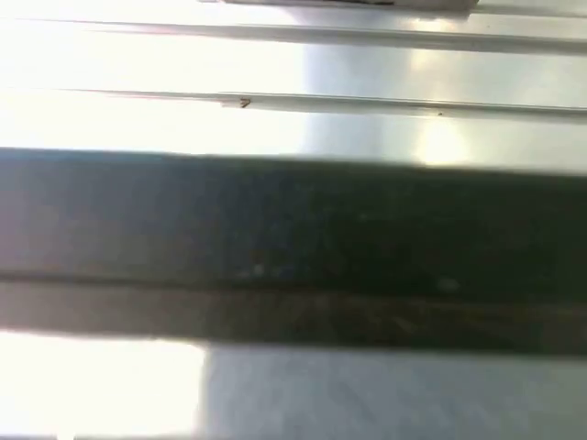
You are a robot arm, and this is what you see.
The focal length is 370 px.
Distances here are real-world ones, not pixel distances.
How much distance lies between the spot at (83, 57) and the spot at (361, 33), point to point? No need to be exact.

Around 160 mm, point to point.

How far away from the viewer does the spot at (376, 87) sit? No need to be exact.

It's 207 mm away.

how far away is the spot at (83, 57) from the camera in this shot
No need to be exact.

The spot at (83, 57) sits about 205 mm away.

